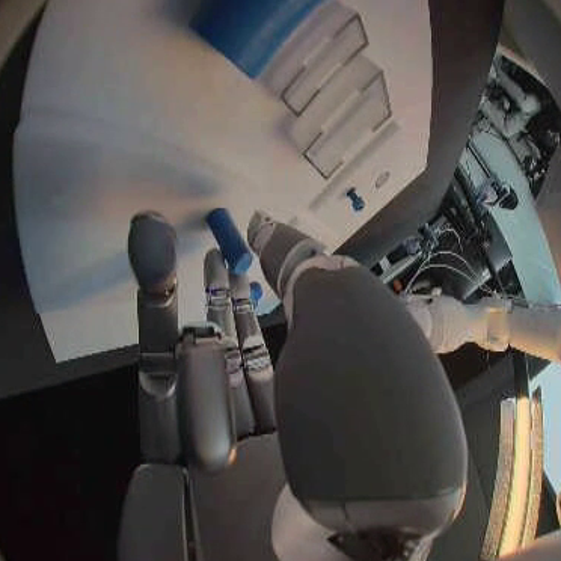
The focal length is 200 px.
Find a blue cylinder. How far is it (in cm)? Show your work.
Pixel: (232, 246)
Edges: (215, 209), (245, 271)
Size in the image = sqrt((245 - 215)**2 + (271 - 209)**2) = 69 px
Physical size ~ 4.3 cm
Depth = focal length * physical size / size in the image = 200 * 4.3 / 69 = 12.5 cm
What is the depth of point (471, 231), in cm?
48.6
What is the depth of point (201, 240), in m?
0.157
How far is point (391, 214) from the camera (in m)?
0.358
